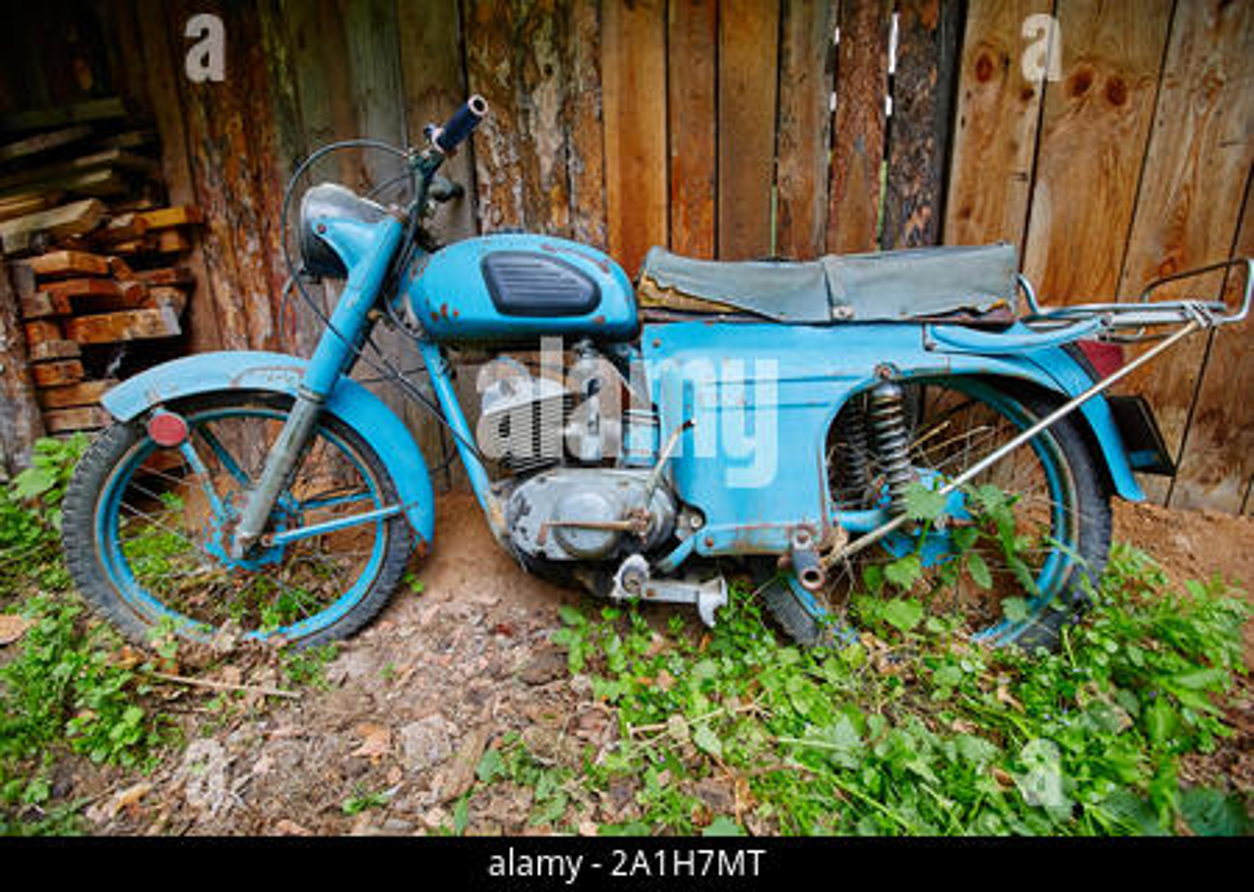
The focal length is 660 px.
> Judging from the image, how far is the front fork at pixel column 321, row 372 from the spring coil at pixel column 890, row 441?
1026 millimeters.
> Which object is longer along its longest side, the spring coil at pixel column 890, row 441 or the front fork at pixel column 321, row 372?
The front fork.
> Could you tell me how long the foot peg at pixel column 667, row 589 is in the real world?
200 millimeters.
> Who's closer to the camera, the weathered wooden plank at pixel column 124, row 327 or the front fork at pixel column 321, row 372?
The front fork.
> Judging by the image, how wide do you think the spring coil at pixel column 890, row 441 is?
60 millimeters.
